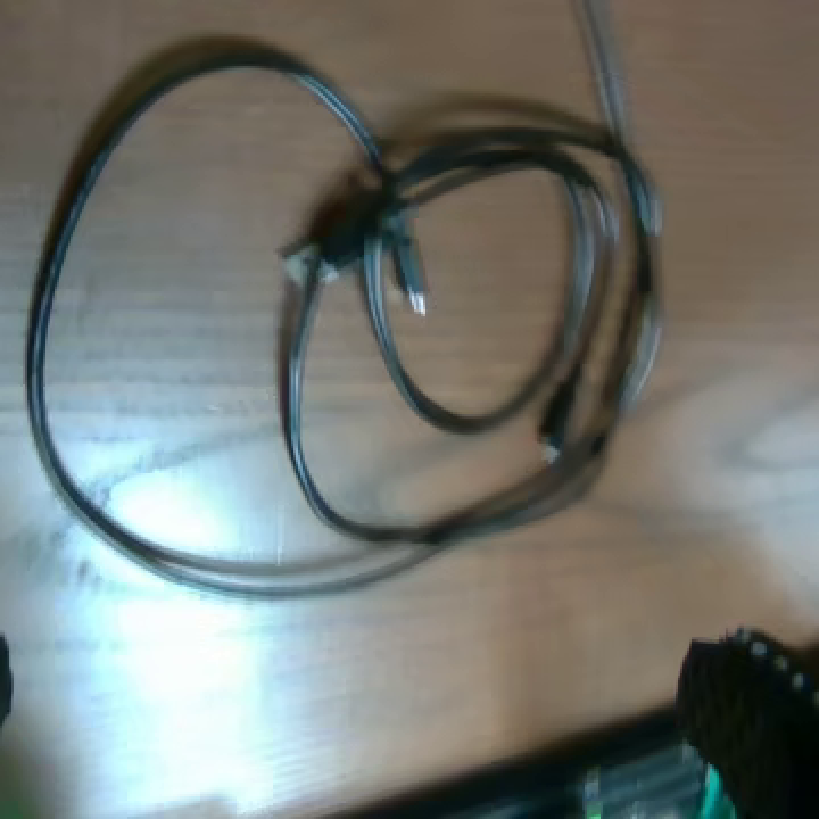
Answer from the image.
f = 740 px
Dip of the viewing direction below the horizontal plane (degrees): 55
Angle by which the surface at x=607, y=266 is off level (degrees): 0
